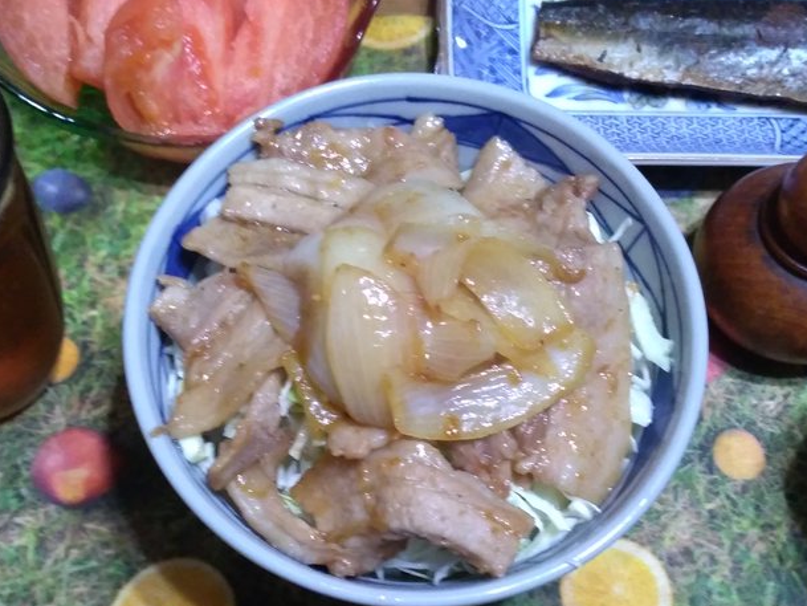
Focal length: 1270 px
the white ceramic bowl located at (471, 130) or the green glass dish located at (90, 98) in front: white ceramic bowl
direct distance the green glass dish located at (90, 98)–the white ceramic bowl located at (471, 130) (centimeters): 14.7
